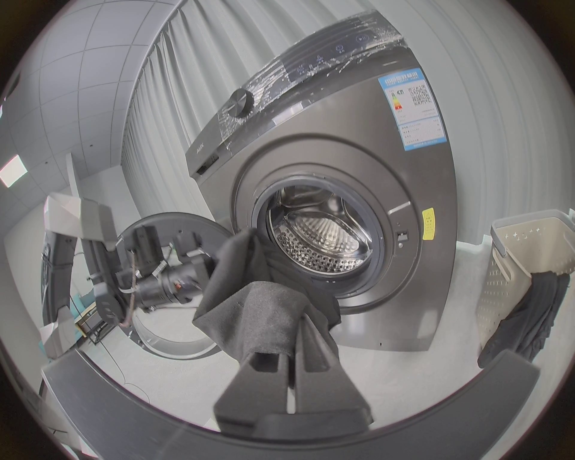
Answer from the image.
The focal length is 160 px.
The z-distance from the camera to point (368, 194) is 9 inches.
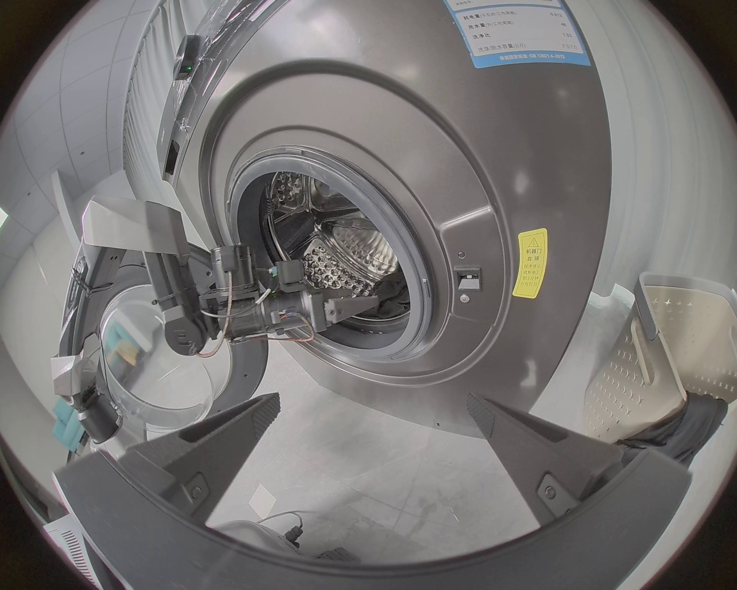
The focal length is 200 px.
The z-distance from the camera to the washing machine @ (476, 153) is 4 inches.
